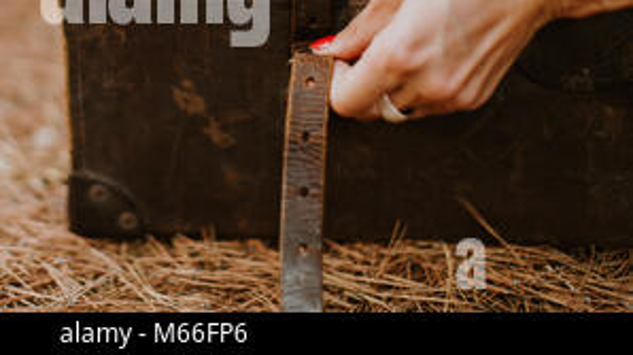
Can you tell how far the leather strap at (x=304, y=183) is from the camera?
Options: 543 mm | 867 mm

867 mm

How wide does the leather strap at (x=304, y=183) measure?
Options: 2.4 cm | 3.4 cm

2.4 cm

